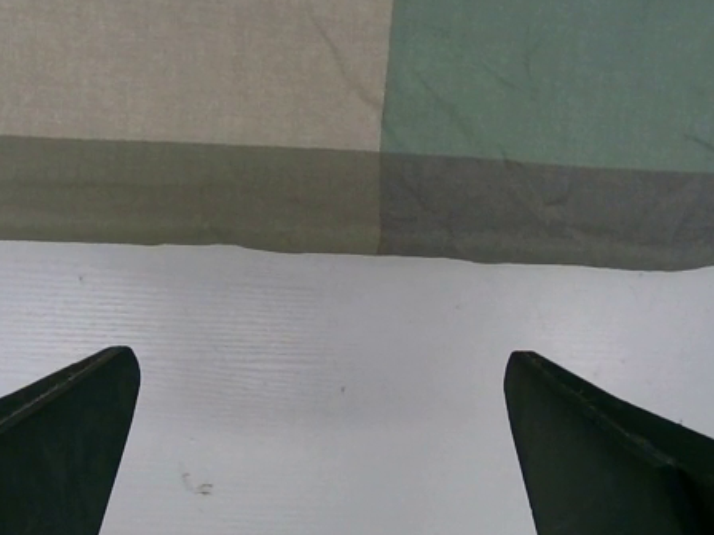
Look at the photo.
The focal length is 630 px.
Query: Distance of the spot at [367, 163] from the lens?
Options: 112 mm | 286 mm | 179 mm | 70 mm
Result: 286 mm
Query: How far is the spot at [233, 331] to the spot at [456, 311]?
Options: 112 mm | 70 mm | 27 mm | 43 mm
Result: 112 mm
Query: The spot at [698, 335] is how far from the camera?
Options: 526 mm | 240 mm | 355 mm | 778 mm
Result: 355 mm
Query: Say the depth of the spot at [488, 121].
Options: 142 mm | 296 mm | 205 mm
Result: 296 mm
Query: Is the spot at [561, 390] less than 200 mm out from the lens?
Options: Yes | No
Result: Yes
